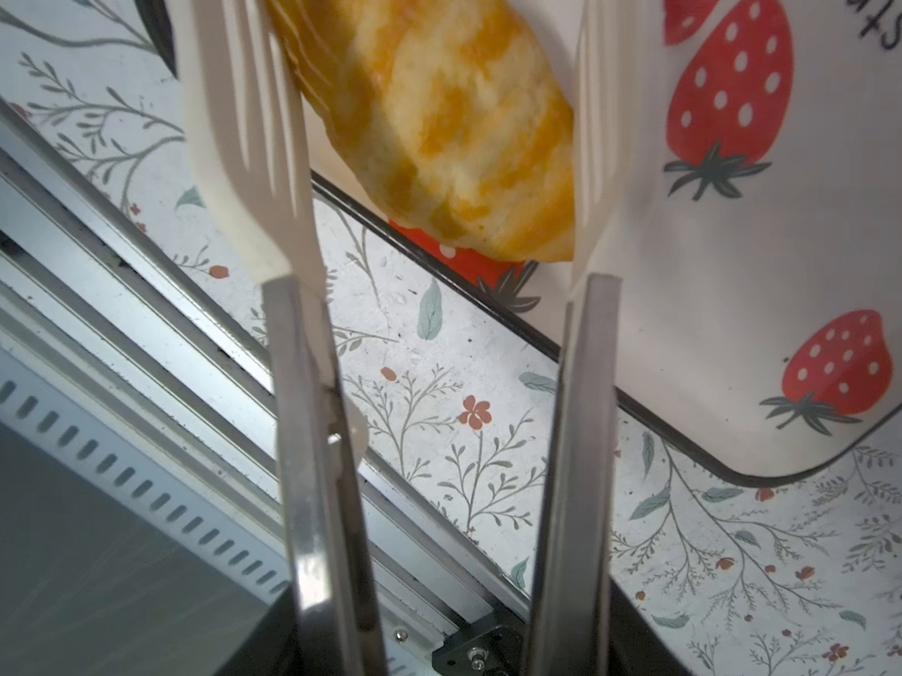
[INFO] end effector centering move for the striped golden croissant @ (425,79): left by 0.6 cm and up by 9.8 cm
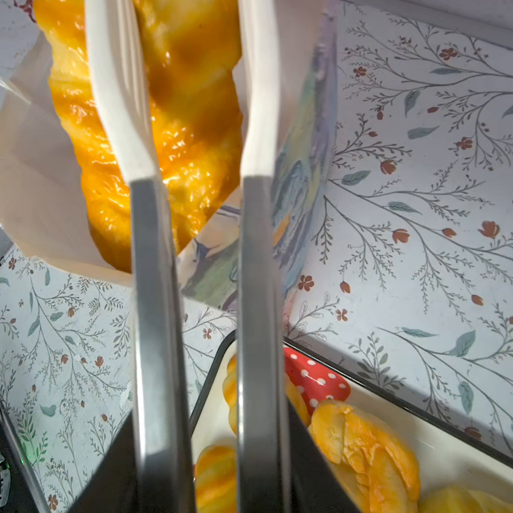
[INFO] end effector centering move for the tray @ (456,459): right by 19.8 cm and down by 19.0 cm
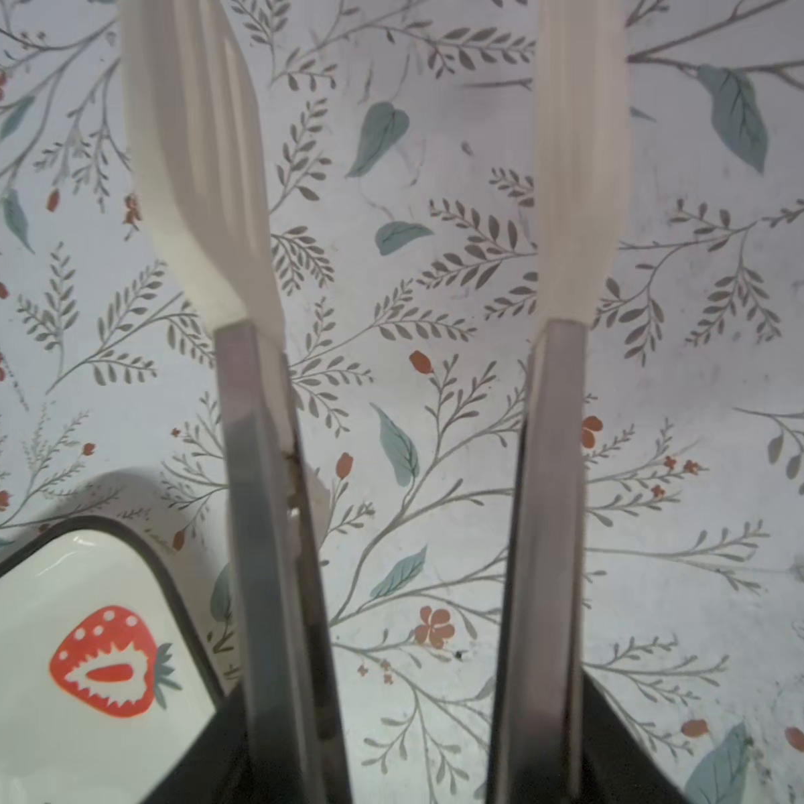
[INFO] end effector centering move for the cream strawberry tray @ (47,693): left by 17.0 cm and down by 12.4 cm
